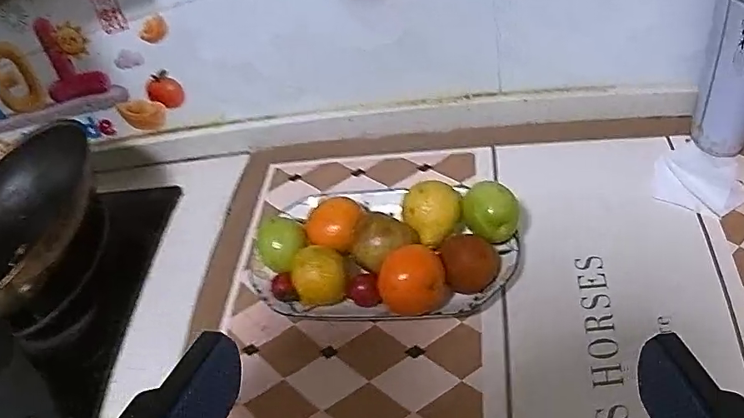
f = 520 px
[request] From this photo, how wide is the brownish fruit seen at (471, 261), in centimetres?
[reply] about 5.0 centimetres
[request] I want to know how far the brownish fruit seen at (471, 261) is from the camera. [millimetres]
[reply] about 454 millimetres
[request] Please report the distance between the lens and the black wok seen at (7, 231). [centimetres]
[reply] about 53.8 centimetres
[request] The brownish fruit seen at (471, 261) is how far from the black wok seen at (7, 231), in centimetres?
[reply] about 64.2 centimetres
